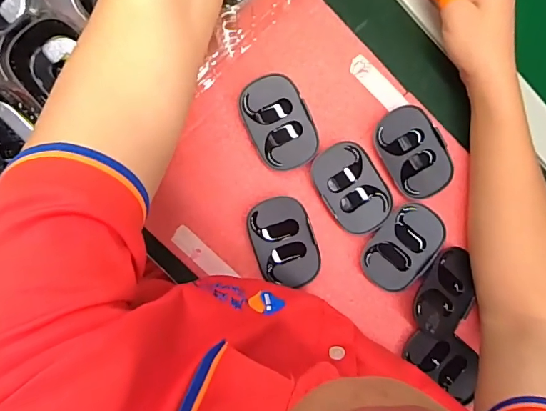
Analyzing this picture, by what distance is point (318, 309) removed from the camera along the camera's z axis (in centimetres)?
35.5

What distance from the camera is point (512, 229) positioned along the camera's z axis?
1.279ft

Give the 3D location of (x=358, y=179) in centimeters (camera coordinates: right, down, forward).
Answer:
(8.2, -2.5, 42.0)

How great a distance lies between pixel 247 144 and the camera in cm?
42.3

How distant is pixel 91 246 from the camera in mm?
209

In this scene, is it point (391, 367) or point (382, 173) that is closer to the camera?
point (391, 367)

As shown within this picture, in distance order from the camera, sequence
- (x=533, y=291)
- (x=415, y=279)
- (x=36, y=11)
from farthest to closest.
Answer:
1. (x=415, y=279)
2. (x=533, y=291)
3. (x=36, y=11)

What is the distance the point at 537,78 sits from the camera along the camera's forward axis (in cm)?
51.3

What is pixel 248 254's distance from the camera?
0.43 metres

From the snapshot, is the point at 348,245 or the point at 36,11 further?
the point at 348,245

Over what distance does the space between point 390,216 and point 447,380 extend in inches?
6.81

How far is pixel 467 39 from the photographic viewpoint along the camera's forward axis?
37.7cm

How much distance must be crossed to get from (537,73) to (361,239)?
30.0 centimetres

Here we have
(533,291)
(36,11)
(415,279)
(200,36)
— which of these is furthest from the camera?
(415,279)

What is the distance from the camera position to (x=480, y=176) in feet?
1.33

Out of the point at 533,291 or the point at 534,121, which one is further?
the point at 534,121

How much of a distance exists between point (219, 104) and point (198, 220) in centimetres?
11.2

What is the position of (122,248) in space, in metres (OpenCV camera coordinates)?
(-0.077, 0.022, 0.225)

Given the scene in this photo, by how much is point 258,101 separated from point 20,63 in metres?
0.19

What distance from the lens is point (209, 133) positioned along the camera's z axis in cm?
42.0

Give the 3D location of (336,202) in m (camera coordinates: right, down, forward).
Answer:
(0.060, -0.003, 0.416)

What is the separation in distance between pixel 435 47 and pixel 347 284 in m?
0.25

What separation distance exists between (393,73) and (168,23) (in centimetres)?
24.5
